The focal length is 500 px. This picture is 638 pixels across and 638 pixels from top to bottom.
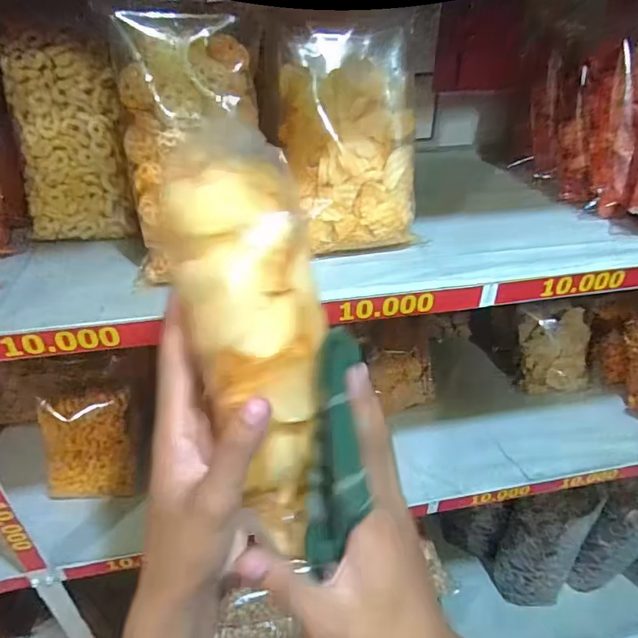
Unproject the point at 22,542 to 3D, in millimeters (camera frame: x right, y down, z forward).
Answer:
(-328, 248, 549)

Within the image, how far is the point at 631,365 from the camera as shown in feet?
2.741

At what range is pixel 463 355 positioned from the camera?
0.885m

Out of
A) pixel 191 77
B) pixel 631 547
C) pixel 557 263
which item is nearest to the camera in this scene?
pixel 191 77

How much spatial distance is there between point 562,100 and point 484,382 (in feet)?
1.523

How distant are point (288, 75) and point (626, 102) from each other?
1.331 feet

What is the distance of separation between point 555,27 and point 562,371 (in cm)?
52.7

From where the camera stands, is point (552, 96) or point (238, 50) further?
point (552, 96)

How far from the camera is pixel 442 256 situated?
20.90 inches

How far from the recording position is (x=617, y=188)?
1.968 ft

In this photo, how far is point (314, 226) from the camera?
50.7 cm

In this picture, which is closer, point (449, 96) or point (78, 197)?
point (78, 197)

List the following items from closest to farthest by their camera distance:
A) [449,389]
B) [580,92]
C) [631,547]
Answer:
[580,92] < [449,389] < [631,547]

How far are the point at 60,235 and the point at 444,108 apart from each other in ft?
1.974

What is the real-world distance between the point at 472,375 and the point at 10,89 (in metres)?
0.774

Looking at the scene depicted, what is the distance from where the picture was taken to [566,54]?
2.133ft

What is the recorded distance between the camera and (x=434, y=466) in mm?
728

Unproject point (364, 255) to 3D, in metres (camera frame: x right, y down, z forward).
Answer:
(0.049, -0.069, 0.534)

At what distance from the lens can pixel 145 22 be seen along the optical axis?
0.404 metres

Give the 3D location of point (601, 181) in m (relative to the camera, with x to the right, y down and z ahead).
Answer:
(0.346, -0.169, 0.609)

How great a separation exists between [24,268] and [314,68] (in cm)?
35.1

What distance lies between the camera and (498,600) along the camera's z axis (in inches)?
47.87

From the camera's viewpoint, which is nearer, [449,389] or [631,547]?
[449,389]
